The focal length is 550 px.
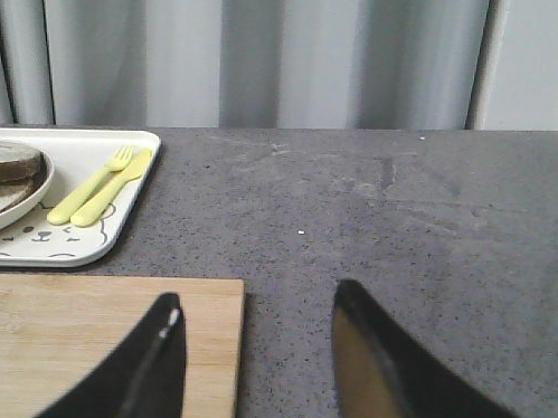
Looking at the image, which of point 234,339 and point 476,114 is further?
point 476,114

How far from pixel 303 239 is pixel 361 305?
0.39 m

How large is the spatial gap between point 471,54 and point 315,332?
45.2 centimetres

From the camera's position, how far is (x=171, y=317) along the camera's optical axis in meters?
0.10

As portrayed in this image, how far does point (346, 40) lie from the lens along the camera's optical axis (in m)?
0.67

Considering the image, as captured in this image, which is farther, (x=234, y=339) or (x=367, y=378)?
(x=234, y=339)

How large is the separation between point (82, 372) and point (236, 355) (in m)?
0.09

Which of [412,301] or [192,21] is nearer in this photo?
[412,301]

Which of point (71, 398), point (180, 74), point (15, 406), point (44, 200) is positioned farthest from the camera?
point (180, 74)

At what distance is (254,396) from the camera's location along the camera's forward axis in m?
0.34

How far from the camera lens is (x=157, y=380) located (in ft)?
0.26

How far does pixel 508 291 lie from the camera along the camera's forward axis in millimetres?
441

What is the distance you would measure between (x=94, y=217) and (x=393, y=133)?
39.1cm

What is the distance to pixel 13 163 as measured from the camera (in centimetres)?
49.4

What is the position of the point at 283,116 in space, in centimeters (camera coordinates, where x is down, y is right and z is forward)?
(-12.4, 0.6, 73.6)

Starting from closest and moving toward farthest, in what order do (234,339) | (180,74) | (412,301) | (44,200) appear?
(234,339) → (412,301) → (44,200) → (180,74)

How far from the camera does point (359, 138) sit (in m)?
0.69

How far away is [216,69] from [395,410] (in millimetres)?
663

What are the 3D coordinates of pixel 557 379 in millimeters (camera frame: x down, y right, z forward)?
(107, 175, 366)

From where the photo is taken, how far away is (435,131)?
2.339 ft

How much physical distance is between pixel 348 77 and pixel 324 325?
0.39 meters

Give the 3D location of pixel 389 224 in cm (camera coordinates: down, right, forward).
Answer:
(1.4, 10.3, 52.0)

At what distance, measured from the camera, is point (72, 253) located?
459 millimetres
